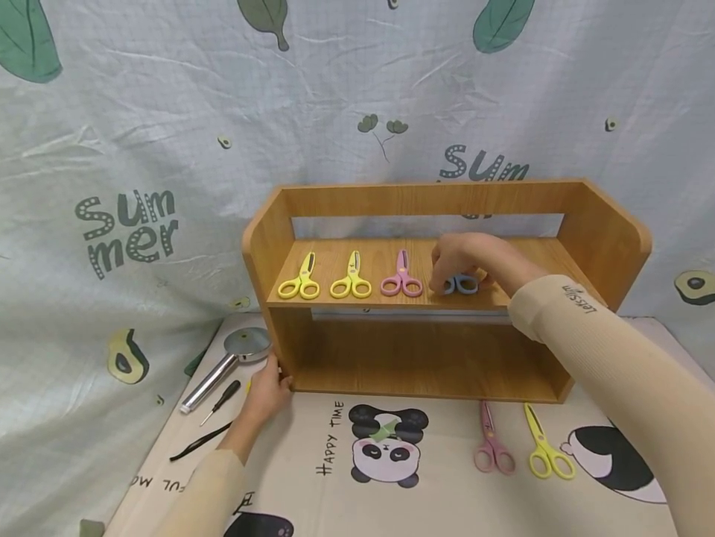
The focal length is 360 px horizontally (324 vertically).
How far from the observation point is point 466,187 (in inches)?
22.83

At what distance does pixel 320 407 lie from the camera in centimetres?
65.0

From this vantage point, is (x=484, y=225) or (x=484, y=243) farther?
(x=484, y=225)

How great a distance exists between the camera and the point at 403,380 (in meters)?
0.678

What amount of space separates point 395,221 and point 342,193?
0.428 ft

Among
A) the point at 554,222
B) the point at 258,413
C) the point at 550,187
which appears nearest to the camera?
the point at 258,413

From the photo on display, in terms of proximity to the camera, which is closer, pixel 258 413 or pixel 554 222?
pixel 258 413

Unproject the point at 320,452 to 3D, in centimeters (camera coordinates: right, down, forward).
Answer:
(-6.0, 33.5, 58.4)

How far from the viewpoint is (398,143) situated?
551 millimetres

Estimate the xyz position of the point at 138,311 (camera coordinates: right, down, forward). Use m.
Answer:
(-0.330, 0.071, 0.527)

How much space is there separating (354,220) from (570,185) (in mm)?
350

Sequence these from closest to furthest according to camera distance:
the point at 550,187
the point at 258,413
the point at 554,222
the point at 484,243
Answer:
the point at 484,243
the point at 258,413
the point at 550,187
the point at 554,222

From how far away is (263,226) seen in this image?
512 mm

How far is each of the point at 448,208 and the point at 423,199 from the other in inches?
1.85

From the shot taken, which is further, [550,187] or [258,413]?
[550,187]

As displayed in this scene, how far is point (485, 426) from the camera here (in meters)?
0.605

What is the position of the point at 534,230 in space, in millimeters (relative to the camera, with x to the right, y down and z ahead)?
(327, -78, 669)

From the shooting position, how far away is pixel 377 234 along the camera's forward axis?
70.0 cm

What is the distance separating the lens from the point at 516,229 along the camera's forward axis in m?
0.671

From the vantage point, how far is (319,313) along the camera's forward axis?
84.3 cm

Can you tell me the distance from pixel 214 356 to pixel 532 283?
64.1 cm

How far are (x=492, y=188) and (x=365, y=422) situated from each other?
0.488m

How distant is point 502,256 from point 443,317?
0.449m
